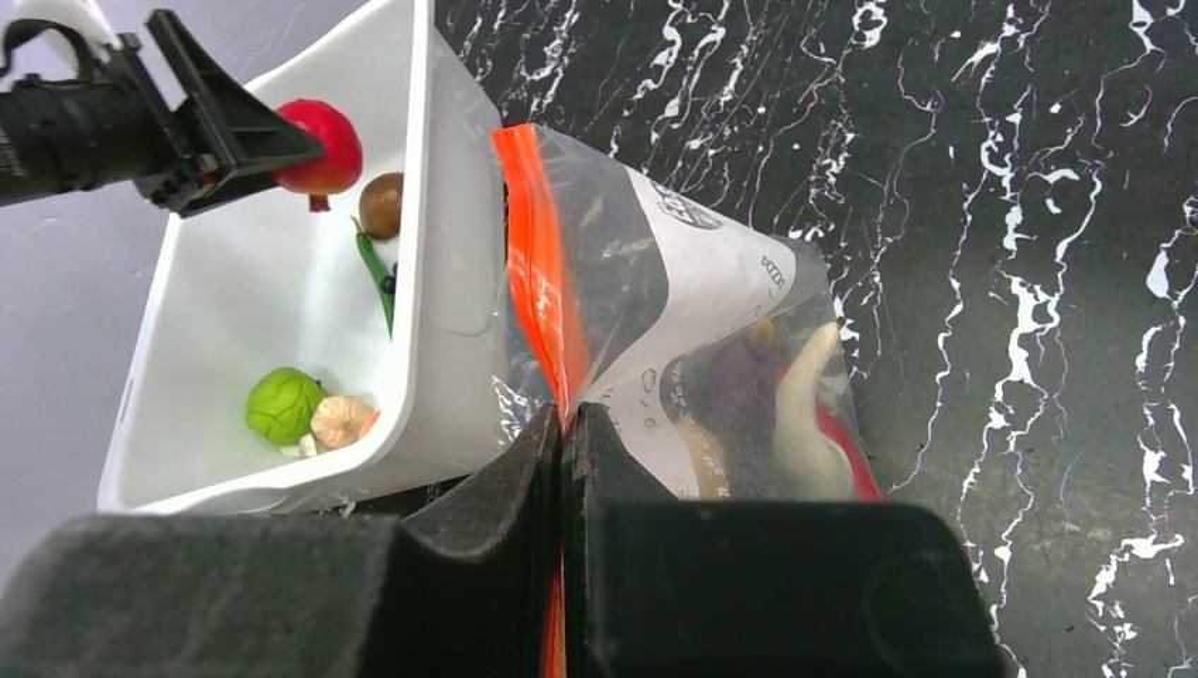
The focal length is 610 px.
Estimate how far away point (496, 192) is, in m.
0.54
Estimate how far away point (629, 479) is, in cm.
9.4
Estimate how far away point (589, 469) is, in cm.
9.9
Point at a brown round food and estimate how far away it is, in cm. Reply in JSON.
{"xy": [380, 198], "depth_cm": 61.8}
